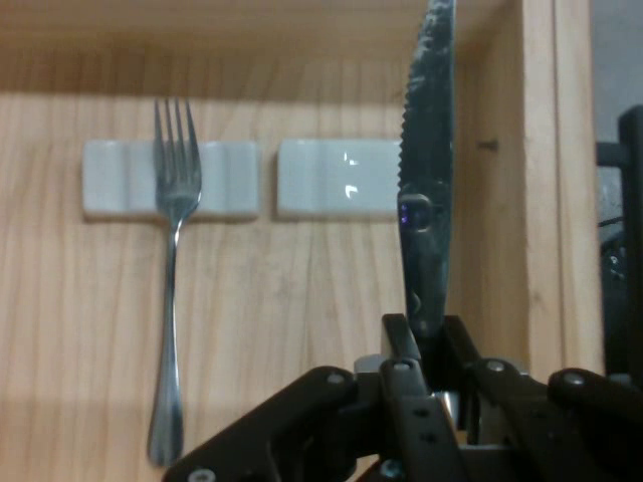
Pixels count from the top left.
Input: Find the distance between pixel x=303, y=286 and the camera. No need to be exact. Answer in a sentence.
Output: Pixel x=303, y=286 is at a depth of 36 cm.
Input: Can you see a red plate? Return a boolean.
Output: false
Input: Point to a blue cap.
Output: I can't tell, because I don't see any blue cap.
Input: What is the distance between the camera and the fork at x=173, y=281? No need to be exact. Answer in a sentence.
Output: The image puts the fork at x=173, y=281 at a depth of 36 cm.
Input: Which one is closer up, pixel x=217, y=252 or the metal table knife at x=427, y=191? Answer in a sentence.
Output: Between pixel x=217, y=252 and the metal table knife at x=427, y=191, the one closer to the camera is the metal table knife at x=427, y=191.
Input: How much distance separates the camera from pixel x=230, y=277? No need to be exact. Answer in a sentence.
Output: From the viewpoint of this photo, pixel x=230, y=277 is 37 cm away.
